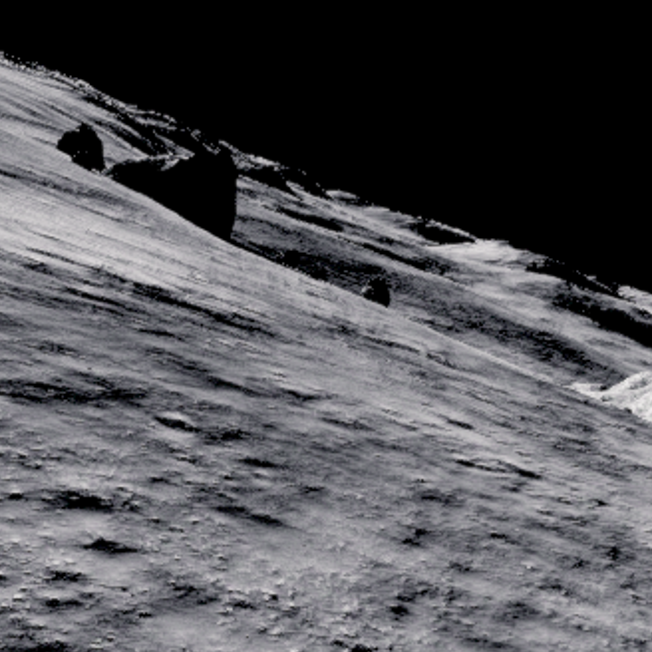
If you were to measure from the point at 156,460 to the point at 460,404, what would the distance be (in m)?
14.0

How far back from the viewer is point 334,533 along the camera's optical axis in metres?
10.0

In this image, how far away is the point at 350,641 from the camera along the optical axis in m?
7.52

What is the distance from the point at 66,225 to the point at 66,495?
2045 centimetres

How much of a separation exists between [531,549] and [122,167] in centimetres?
5432

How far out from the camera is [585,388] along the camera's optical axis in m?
52.0

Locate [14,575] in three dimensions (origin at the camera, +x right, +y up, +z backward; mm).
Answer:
(-3321, -2710, -6701)

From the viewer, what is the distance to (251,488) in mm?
10554

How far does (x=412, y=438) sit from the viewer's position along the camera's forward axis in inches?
649

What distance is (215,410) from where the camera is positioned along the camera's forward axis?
13.4 meters

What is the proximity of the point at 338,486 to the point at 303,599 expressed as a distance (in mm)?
3952

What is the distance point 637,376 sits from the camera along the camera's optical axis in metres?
51.0

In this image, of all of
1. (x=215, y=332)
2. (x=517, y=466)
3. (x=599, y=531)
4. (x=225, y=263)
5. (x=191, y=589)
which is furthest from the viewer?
(x=225, y=263)

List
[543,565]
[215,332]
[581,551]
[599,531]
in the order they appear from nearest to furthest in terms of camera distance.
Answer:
1. [543,565]
2. [581,551]
3. [599,531]
4. [215,332]

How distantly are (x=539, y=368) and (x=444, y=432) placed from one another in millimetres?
60127

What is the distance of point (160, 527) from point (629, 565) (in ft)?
34.6

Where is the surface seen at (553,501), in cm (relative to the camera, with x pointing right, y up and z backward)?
(589, -459, -1566)

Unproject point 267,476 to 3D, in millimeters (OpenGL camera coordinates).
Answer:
(-1027, -2750, -11211)

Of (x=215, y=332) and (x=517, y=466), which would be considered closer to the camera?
(x=517, y=466)

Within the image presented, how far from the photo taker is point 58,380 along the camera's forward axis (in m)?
12.0

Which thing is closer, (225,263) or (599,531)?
(599,531)

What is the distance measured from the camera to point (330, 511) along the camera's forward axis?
10740 millimetres
